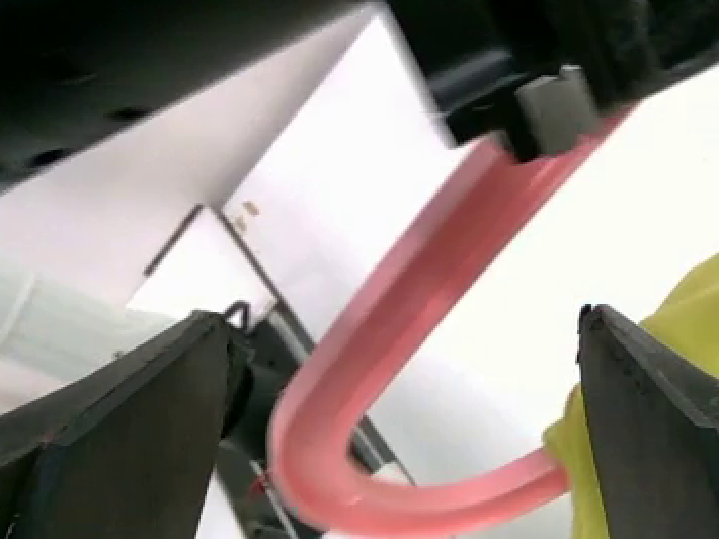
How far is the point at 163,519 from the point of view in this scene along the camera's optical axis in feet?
0.384

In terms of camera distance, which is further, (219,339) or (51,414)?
(219,339)

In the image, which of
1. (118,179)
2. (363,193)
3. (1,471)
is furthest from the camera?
(118,179)

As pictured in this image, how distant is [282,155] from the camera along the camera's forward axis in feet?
2.616

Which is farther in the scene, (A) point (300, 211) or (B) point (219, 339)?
(A) point (300, 211)

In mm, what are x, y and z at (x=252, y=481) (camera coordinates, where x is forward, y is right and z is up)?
(631, -81, -161)

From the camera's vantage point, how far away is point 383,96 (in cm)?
72.7

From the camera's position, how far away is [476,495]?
19.4cm

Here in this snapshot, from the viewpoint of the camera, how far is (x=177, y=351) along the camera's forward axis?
0.124 metres

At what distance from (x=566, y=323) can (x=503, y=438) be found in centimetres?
8.1

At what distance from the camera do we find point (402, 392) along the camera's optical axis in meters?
0.564

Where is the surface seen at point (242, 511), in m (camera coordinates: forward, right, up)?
(0.623, -0.087, -0.181)

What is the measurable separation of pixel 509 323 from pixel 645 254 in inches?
3.94

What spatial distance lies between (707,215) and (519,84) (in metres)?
0.422

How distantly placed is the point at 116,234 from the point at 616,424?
759mm

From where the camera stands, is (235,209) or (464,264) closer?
(464,264)

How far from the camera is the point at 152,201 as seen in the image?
820 mm

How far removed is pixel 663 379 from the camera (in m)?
0.101

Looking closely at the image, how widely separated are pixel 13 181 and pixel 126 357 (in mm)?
30

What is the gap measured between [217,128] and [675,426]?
2.474 ft

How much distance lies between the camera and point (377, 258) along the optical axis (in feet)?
2.095

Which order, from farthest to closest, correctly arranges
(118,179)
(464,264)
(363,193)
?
(118,179) → (363,193) → (464,264)

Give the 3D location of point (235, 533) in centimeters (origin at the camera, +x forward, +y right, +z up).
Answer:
(61.9, -9.1, -19.6)
